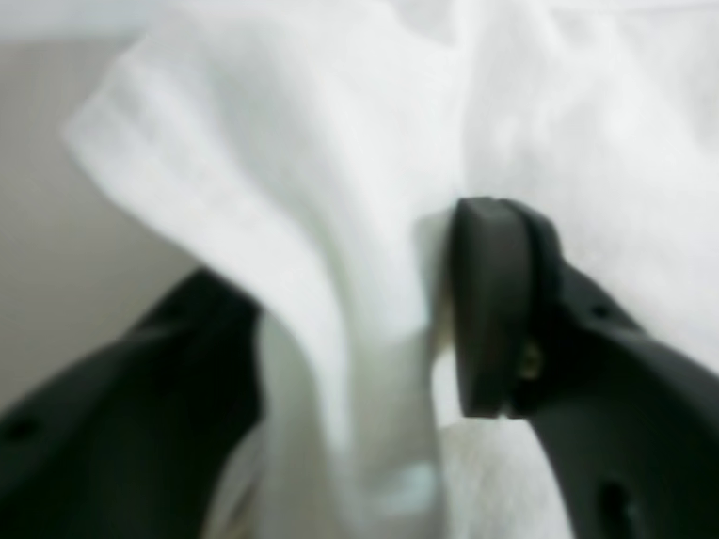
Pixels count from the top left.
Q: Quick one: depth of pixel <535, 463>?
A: about 12.8 centimetres
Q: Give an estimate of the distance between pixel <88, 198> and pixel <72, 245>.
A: about 1.0 centimetres
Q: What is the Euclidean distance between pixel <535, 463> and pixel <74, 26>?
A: about 14.3 centimetres
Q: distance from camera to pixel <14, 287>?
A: about 10.8 centimetres
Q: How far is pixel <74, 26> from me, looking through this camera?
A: about 10.5 centimetres
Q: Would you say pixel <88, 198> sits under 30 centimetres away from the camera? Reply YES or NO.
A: YES
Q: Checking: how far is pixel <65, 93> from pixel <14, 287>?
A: about 4.0 centimetres
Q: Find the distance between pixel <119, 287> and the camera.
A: about 11.2 centimetres
